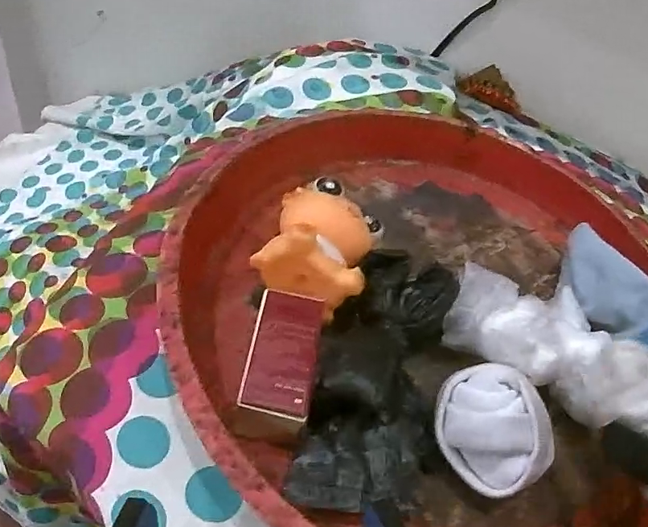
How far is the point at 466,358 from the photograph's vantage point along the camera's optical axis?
24.6 cm

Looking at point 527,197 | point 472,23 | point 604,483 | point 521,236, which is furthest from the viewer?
point 472,23

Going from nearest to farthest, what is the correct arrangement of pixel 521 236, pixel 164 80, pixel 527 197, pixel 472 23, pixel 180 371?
pixel 180 371, pixel 521 236, pixel 527 197, pixel 472 23, pixel 164 80

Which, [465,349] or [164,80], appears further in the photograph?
[164,80]

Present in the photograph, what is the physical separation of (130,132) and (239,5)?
20.6 centimetres

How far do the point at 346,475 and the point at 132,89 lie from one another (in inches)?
25.77

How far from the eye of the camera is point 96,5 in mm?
572

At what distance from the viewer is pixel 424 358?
0.805ft

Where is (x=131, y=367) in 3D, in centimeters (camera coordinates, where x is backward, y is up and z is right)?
(-21.5, -4.7, -9.0)

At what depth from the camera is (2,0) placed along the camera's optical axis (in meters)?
0.60

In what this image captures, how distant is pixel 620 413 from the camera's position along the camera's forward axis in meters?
0.17

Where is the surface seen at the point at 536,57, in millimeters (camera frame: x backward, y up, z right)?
(-441, 218, 217)

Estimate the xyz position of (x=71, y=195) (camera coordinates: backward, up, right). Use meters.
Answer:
(-0.463, 0.082, -0.255)

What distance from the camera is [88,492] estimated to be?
0.570 feet

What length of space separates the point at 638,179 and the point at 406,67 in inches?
10.44

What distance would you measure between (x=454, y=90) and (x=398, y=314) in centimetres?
29.8

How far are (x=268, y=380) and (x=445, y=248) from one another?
16.3cm

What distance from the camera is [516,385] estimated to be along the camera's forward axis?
188mm

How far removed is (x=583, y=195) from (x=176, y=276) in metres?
0.29

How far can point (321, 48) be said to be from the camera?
0.45 m

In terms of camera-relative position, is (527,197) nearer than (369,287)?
No

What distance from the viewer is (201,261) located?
0.25m

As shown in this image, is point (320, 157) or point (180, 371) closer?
point (180, 371)
